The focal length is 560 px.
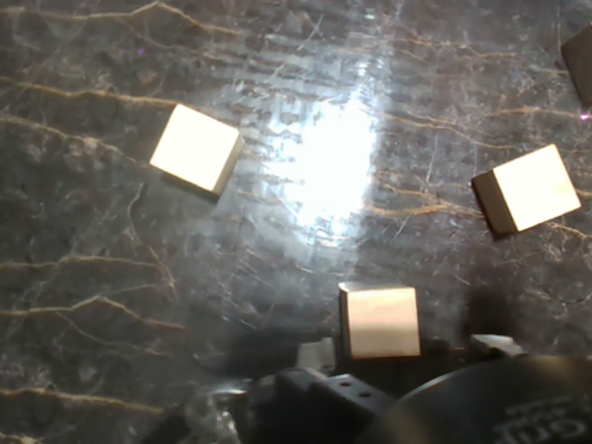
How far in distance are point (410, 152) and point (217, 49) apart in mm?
108

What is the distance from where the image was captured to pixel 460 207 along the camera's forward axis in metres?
0.274

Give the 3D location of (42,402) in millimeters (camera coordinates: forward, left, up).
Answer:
(269, 121, -86)

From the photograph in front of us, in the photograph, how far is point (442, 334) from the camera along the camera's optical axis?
0.271m

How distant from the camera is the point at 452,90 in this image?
0.909 ft

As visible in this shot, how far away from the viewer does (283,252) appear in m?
0.273

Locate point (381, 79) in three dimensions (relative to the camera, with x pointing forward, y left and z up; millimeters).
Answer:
(277, -43, 71)

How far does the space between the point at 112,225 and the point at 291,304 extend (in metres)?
0.095

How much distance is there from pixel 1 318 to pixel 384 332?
18.2 centimetres

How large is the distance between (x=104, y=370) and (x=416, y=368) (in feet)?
0.494

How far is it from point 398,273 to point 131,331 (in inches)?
5.23

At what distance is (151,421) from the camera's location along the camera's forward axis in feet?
0.882

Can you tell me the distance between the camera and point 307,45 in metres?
0.278

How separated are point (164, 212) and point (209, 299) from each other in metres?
0.047

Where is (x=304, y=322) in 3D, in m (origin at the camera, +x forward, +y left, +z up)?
(0.271, -0.004, -0.049)

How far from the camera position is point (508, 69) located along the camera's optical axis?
0.910 feet

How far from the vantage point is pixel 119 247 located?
0.273 m

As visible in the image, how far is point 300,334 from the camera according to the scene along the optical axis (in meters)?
0.271
